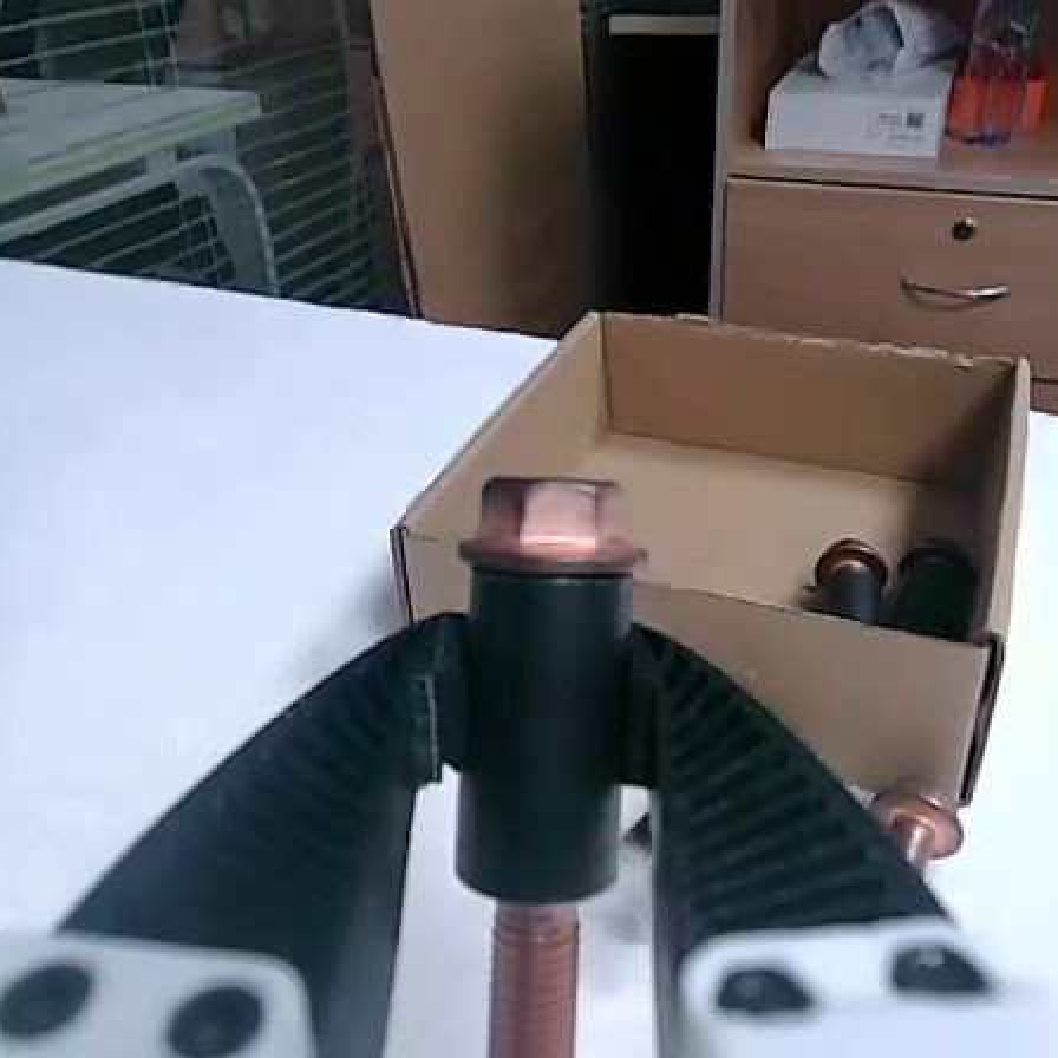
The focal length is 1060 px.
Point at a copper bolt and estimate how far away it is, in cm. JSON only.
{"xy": [912, 811], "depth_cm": 24.5}
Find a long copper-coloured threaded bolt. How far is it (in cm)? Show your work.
Pixel: (534, 988)
Endpoints: (491, 979), (574, 982)
Apparent size = sqrt((574 - 491)^2 + (982 - 979)^2) = 83 px
Real size ≈ 1.0 cm
Depth = focal length * real size / apparent size = 1060 * 1.0 / 83 = 12.8 cm
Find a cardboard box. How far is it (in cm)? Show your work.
Pixel: (837, 114)
Endpoints: (769, 101), (946, 110)
Apparent size = sqrt((946 - 769)^2 + (110 - 101)^2) = 177 px
Real size ≈ 18.8 cm
Depth = focal length * real size / apparent size = 1060 * 18.8 / 177 = 112.6 cm
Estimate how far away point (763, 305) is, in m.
1.224
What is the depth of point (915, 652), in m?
0.247
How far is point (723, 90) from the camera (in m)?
1.159
